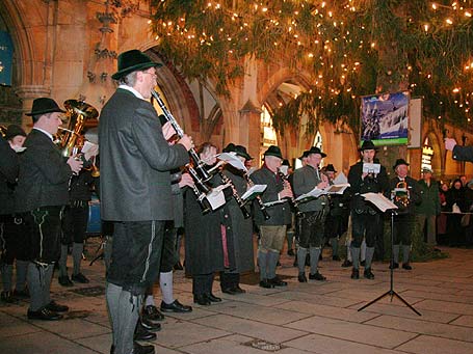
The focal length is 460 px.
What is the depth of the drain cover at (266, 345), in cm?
414.8
